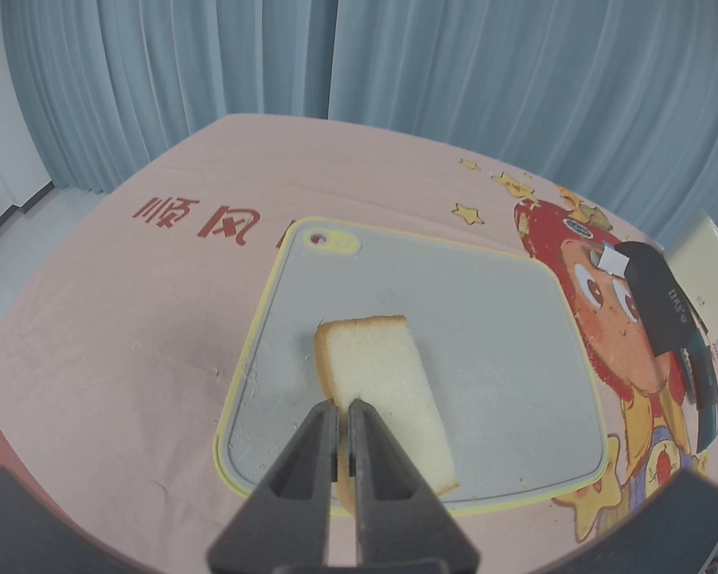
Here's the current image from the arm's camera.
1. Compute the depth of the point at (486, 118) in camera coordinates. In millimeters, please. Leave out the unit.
710
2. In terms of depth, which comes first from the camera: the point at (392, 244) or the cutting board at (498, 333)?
cutting board at (498, 333)
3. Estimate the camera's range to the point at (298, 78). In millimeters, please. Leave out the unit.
690
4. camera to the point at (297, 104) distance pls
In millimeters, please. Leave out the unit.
768
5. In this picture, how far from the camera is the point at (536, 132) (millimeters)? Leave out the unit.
685
